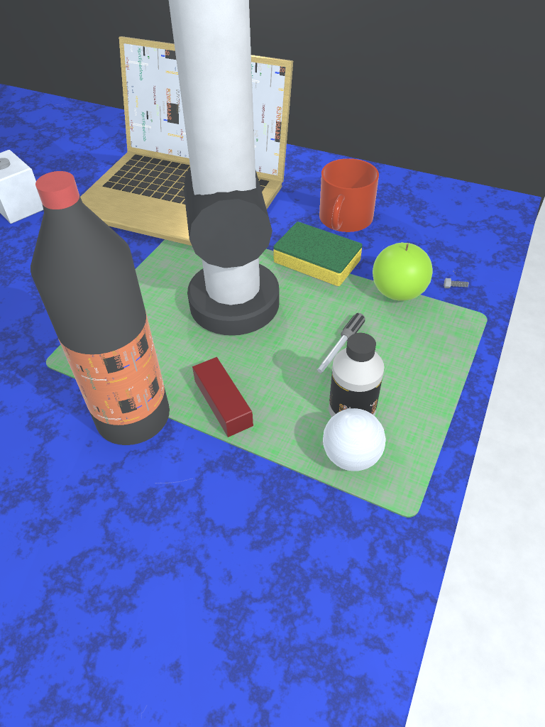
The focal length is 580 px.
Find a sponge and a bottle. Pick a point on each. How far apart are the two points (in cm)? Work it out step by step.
Sponge: at (317, 253), depth ≈ 84.1 cm
Bottle: at (98, 314), depth ≈ 51.6 cm
Gap in the image plane ≈ 24.8 cm
Depth gap = 84.1 - 51.6 = 32.5 cm
Total distance = √(gap in the image plane² + depth gap²) = √(24.8² + 32.5²) = 40.9 cm
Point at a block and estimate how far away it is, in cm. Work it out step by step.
Location: (223, 397)
Edge pixels: (208, 404), (236, 388)
Span in pixels = √((236 - 208)² + (404 - 388)²) = 32 px
Real span ≈ 3.8 cm
Depth = focal length · real span / span in pixels = 580 · 3.8 / 32 = 68.9 cm
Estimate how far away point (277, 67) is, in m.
0.904
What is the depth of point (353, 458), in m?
0.599
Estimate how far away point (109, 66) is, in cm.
126.7
